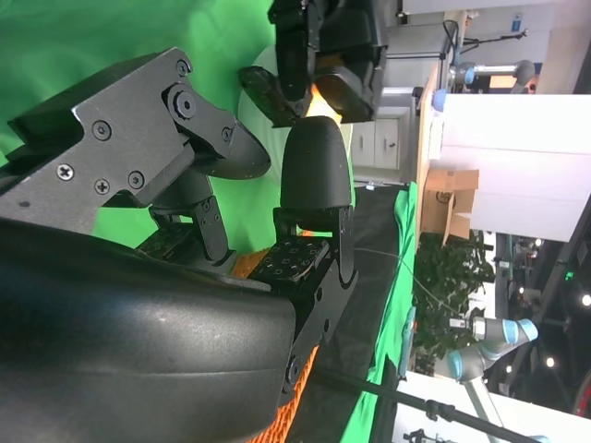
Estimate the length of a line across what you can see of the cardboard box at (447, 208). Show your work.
Real span: about 47.6 cm
Edge pixels: (444, 244), (452, 170)
Span in pixels = sqrt((452 - 444)^2 + (244 - 170)^2) = 74 px
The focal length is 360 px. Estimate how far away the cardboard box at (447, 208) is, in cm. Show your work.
Depth = focal length * real span / span in pixels = 360 * 47.6 / 74 = 231.6 cm
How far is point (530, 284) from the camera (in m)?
5.455
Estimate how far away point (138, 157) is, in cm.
11.1
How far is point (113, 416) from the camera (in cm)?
7.4
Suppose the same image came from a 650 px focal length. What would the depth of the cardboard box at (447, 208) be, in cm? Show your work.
Depth = focal length * real span / span in pixels = 650 * 47.6 / 74 = 418.1 cm
